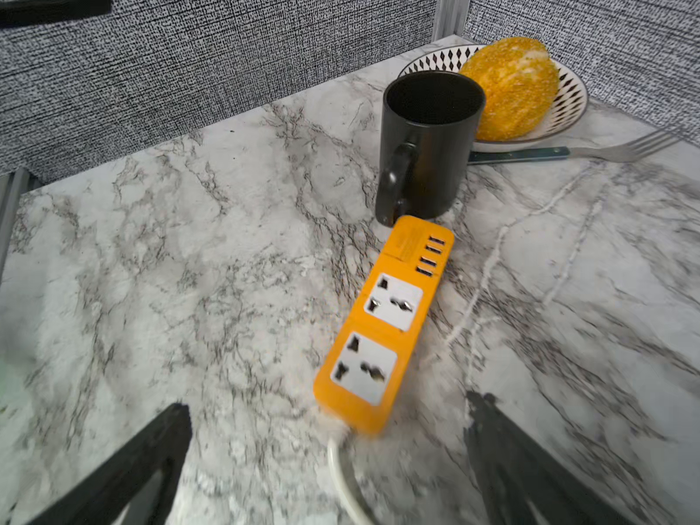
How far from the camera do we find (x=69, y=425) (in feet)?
0.661

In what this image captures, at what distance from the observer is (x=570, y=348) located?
0.221 m

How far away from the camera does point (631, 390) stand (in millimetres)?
205

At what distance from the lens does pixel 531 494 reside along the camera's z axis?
73 millimetres

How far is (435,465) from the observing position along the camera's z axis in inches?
7.31

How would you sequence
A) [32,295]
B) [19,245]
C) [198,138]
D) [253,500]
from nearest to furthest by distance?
[253,500] < [32,295] < [19,245] < [198,138]

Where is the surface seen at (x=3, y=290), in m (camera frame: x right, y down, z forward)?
(-0.341, 0.026, 0.266)

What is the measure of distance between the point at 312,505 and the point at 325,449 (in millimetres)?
28

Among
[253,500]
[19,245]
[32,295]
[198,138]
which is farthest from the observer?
[198,138]

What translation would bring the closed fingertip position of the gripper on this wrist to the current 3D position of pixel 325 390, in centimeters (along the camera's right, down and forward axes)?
(-1.0, 2.5, 8.5)

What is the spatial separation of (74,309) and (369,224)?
0.927 ft

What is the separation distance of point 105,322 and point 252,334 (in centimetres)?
13.5

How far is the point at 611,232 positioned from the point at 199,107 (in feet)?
1.773

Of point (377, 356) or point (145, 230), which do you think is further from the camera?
point (145, 230)

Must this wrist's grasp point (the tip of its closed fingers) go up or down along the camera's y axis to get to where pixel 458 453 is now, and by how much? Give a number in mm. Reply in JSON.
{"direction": "down", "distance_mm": 62}

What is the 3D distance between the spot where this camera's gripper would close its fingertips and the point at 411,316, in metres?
0.116

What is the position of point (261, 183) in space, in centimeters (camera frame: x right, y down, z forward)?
(-10.4, -8.6, 33.3)

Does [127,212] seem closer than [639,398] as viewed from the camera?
No

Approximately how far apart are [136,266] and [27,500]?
17.0 centimetres

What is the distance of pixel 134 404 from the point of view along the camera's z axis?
208 mm

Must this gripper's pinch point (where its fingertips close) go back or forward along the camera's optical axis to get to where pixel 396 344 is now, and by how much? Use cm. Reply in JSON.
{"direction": "forward", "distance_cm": 9.7}

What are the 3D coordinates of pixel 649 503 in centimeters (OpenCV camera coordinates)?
(16.3, 12.3, 17.5)

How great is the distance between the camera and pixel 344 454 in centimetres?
18.9

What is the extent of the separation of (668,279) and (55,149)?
27.48 inches

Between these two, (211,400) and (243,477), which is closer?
(243,477)

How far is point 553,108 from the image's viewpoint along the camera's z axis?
35.3 cm

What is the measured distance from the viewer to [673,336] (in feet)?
0.733
